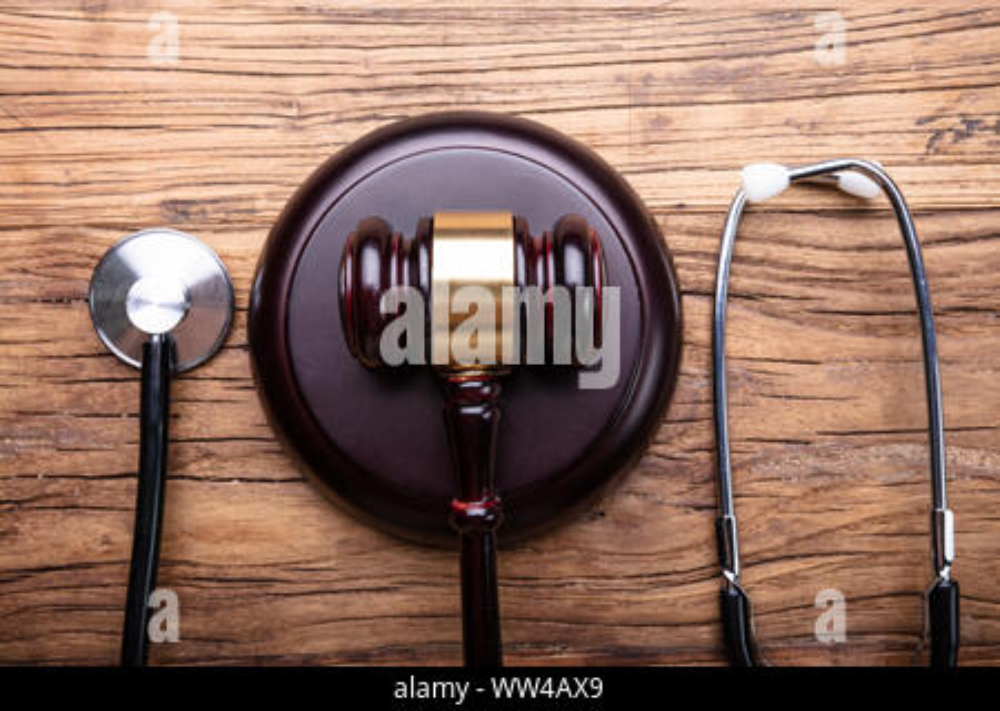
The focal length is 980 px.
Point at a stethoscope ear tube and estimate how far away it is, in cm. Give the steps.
Position in the image: (934, 407)
Edges: (810, 167), (934, 665)
Size in pixels = √((934 − 810)² + (665 − 167)²) = 513 px
Physical size ≈ 17.1 cm
Distance from the camera = focal length × physical size ÷ size in pixels = 980 × 17.1 ÷ 513 = 32.7 cm
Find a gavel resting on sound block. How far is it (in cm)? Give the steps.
Position in the image: (478, 354)
Edges: (470, 216), (483, 665)
Size in pixels = √((483 − 470)² + (665 − 216)²) = 449 px
Physical size ≈ 12.7 cm
Distance from the camera = focal length × physical size ÷ size in pixels = 980 × 12.7 ÷ 449 = 27.7 cm
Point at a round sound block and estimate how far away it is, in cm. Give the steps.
Position in the image: (405, 405)
Edges: (272, 418), (658, 232)
Size in pixels = √((658 − 272)² + (418 − 232)²) = 428 px
Physical size ≈ 13.8 cm
Distance from the camera = focal length × physical size ÷ size in pixels = 980 × 13.8 ÷ 428 = 31.6 cm
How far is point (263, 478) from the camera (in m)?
0.339
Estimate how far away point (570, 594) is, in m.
0.338
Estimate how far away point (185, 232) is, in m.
0.345
